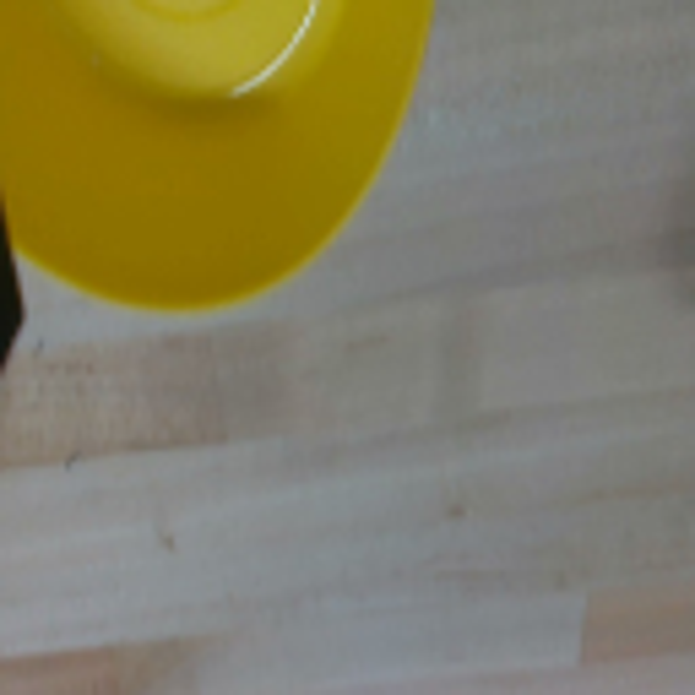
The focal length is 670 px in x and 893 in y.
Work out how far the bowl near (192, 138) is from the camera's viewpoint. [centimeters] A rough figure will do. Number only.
17
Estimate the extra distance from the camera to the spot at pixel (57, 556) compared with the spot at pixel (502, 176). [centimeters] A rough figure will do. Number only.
6
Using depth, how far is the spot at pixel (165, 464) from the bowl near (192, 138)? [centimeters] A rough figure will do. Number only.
10
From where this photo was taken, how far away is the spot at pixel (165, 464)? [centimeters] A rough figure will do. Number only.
24
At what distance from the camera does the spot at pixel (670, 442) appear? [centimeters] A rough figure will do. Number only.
24
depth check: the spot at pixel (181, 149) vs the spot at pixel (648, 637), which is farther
spot at pixel (648, 637)
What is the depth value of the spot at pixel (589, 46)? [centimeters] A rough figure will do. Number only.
18
